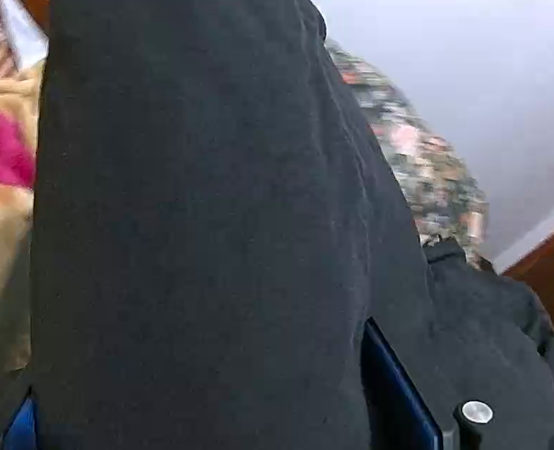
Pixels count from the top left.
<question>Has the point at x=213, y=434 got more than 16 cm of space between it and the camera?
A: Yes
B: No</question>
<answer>B</answer>
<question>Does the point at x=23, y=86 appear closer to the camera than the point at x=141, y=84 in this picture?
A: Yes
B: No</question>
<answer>B</answer>
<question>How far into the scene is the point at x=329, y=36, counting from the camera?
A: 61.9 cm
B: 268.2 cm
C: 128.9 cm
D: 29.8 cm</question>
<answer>C</answer>
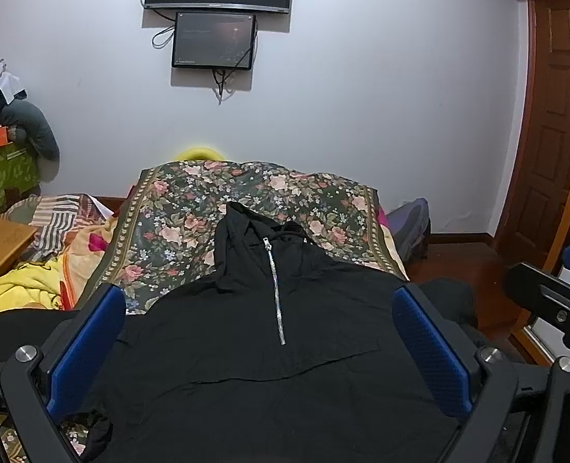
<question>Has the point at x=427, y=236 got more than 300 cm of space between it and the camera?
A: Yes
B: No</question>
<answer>B</answer>
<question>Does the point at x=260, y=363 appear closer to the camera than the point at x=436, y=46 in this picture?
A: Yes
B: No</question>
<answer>A</answer>
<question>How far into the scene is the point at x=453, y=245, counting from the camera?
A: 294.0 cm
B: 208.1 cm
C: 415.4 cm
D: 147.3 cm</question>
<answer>B</answer>
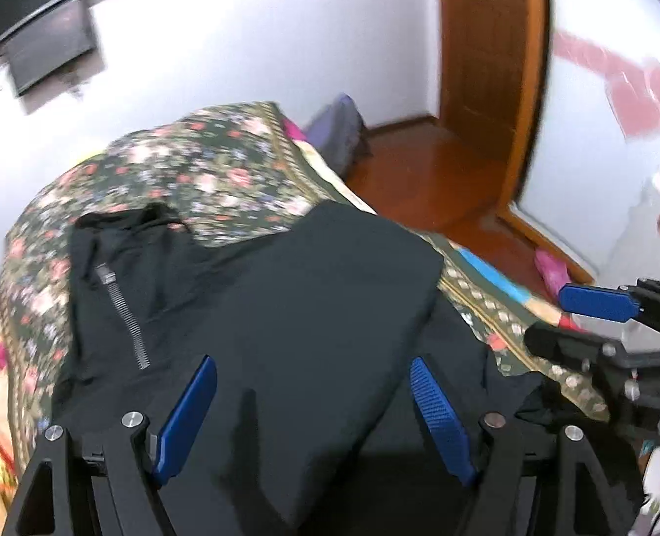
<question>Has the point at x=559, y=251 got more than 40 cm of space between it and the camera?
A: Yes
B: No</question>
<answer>A</answer>
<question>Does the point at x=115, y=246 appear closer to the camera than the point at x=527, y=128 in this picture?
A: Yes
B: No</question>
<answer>A</answer>
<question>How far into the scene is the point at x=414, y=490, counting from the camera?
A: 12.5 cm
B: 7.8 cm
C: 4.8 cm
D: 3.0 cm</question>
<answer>A</answer>
